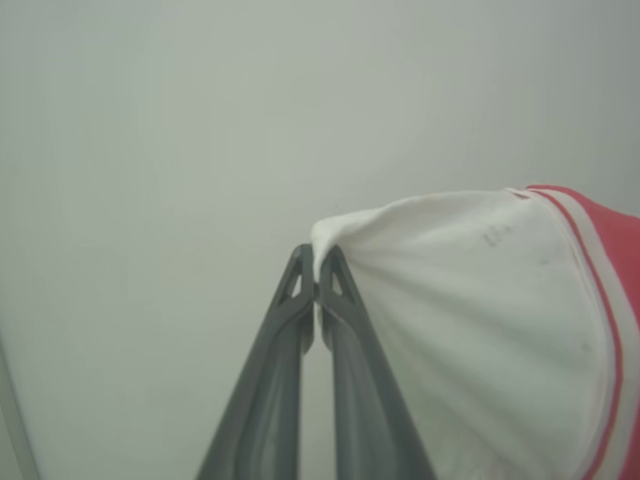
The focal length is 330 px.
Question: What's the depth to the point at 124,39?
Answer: 631 millimetres

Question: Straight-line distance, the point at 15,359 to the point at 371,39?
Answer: 906 millimetres

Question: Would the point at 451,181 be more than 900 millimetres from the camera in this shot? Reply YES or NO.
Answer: NO

